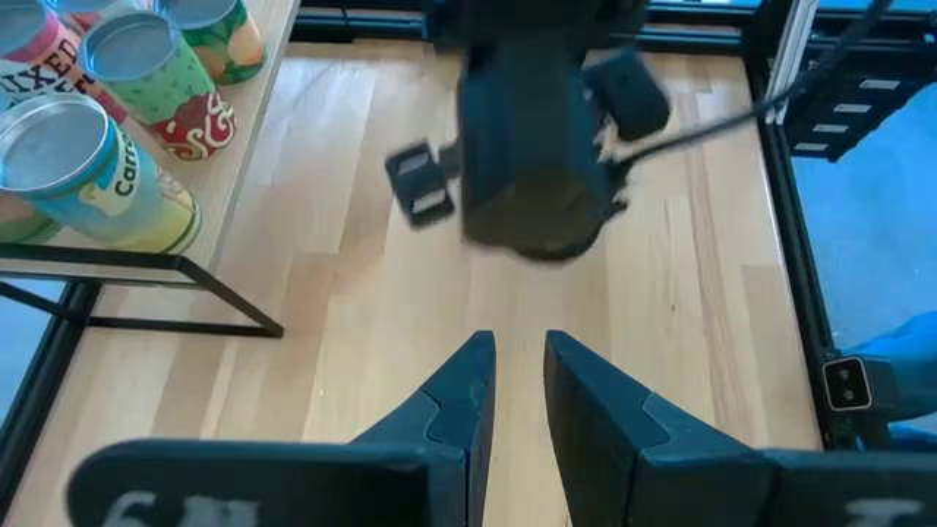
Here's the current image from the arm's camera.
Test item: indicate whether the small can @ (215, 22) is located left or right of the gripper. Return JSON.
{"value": "left"}

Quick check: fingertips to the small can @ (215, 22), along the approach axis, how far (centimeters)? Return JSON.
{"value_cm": 30.2}

